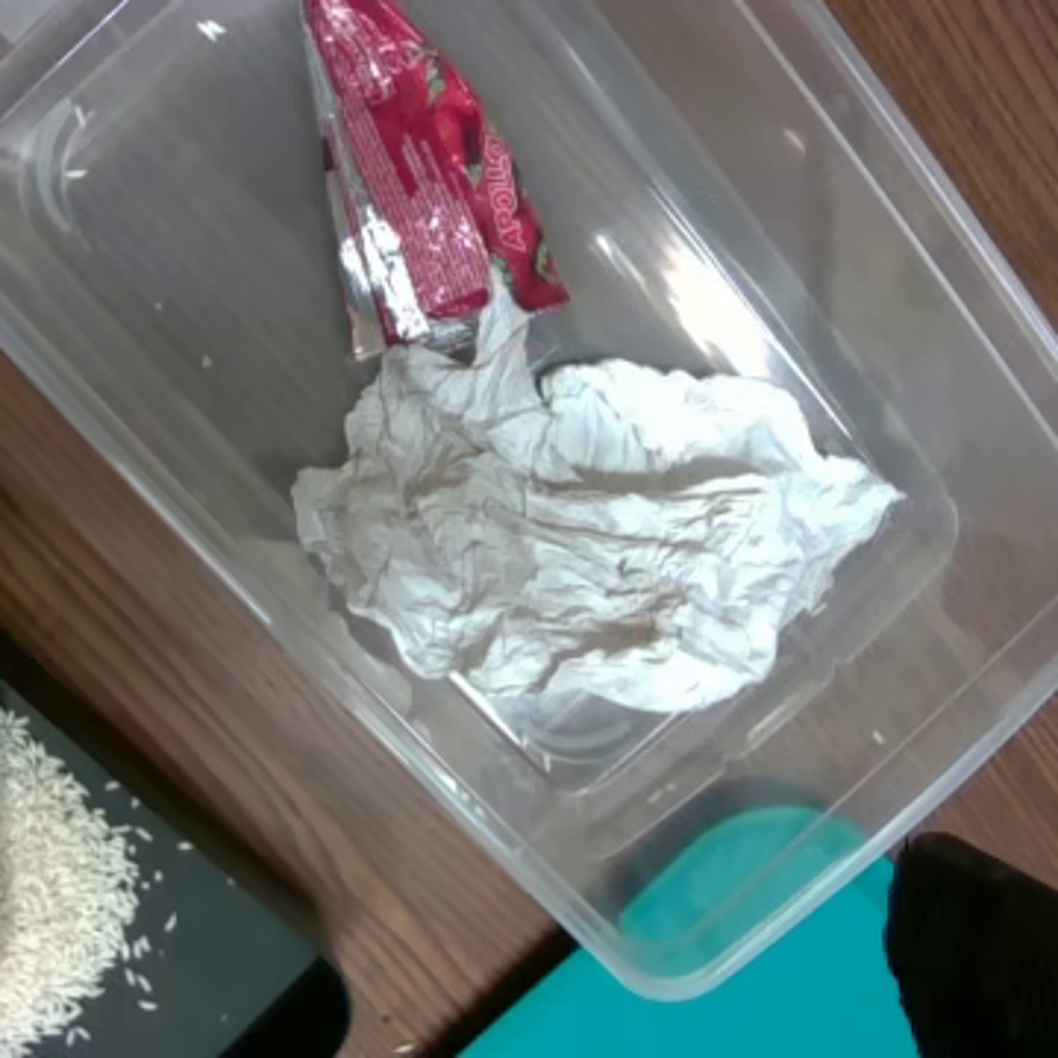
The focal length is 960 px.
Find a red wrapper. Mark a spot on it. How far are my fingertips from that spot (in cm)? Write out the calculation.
Where the fingertips would meet: at (431, 871), depth ~ 9.5 cm
Red wrapper: at (439, 224), depth ~ 27.2 cm
Ahead = object depth - fingertip depth = 27.2 - 9.5 = 17.7 cm
Right of the fingertips ~ 0.0 cm
Down from the fingertips ~ -12.2 cm
Distance = sqrt(ahead**2 + right**2 + down**2) = sqrt(17.7**2 + 0.0**2 + (-12.2)**2) = 21.5 cm
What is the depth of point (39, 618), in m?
0.31
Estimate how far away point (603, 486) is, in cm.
30.0
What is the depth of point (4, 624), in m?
0.31
